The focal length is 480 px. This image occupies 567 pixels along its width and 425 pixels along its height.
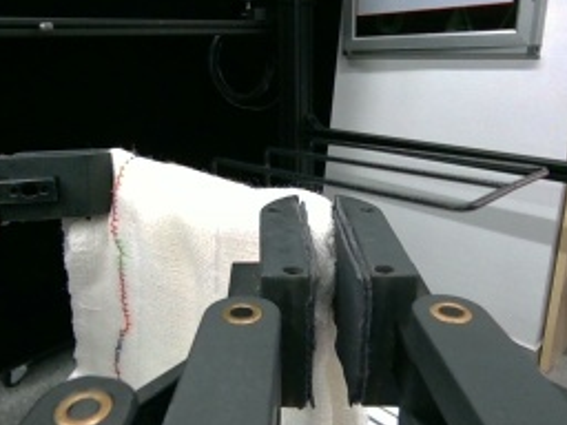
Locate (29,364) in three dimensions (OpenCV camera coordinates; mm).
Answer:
(-833, 499, 1563)

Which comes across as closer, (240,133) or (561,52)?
(561,52)

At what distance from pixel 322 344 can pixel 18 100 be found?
4.138 feet

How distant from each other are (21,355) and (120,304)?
1.467m

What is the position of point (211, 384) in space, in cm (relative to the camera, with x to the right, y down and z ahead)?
(-0.8, 2.0, 5.5)

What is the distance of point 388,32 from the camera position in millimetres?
1496

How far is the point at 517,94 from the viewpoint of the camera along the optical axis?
4.219ft

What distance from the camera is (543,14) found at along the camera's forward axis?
1194mm

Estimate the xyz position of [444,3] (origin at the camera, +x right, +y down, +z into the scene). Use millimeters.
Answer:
(453, -591, 1354)

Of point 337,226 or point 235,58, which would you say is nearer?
point 337,226

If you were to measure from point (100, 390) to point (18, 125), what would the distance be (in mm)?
1283

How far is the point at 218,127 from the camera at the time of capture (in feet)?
5.071

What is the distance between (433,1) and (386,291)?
4.893ft

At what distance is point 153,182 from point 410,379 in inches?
4.59

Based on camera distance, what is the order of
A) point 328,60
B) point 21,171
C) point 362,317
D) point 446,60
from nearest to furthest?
point 362,317, point 21,171, point 446,60, point 328,60

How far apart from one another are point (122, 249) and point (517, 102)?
134.6 centimetres

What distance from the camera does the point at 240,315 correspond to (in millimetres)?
72

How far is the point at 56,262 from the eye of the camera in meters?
1.394

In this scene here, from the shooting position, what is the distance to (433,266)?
1.622m

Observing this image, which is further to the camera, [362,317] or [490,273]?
[490,273]

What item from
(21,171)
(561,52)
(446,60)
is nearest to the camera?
(21,171)

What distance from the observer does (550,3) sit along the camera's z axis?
46.59 inches

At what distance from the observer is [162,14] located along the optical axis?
129.7cm
